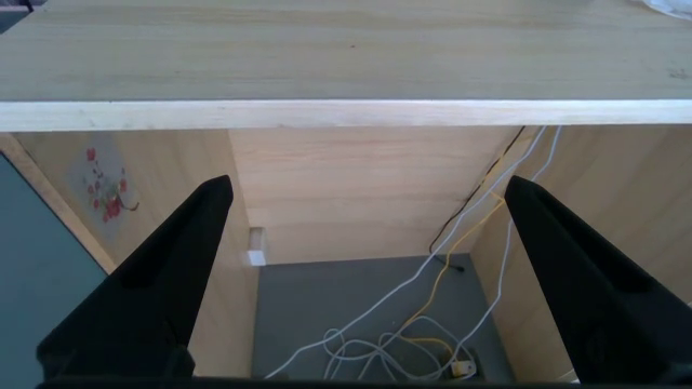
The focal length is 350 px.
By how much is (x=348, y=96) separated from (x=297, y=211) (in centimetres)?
85.0

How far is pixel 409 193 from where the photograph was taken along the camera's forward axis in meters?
1.016

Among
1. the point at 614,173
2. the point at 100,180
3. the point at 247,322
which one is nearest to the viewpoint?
the point at 100,180

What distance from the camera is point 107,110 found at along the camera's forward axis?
0.574ft

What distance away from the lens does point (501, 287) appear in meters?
1.083

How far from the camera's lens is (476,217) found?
3.640 feet

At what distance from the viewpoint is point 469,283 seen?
1201 mm

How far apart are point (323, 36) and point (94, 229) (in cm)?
24.3

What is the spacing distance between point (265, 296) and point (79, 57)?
102.6 centimetres

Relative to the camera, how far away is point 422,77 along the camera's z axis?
0.664ft

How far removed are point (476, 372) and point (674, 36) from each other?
98.8cm

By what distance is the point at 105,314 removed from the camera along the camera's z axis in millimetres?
75

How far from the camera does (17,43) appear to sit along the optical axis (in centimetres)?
21.1

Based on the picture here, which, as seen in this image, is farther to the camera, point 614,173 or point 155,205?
point 614,173

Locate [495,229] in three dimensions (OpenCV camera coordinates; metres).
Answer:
(0.454, 0.089, 1.094)

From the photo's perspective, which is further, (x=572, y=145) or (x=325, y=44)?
(x=572, y=145)

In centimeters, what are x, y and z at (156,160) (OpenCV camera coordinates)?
(-22.5, -4.7, 42.7)

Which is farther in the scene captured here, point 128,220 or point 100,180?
point 128,220

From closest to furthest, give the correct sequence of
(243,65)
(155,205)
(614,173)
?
(243,65) < (155,205) < (614,173)

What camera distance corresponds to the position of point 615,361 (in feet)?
0.262

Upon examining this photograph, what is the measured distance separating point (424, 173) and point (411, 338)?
1.654 feet

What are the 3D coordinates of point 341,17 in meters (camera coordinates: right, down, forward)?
(-0.003, -0.136, 0.269)

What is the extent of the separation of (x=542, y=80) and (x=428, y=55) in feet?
0.222
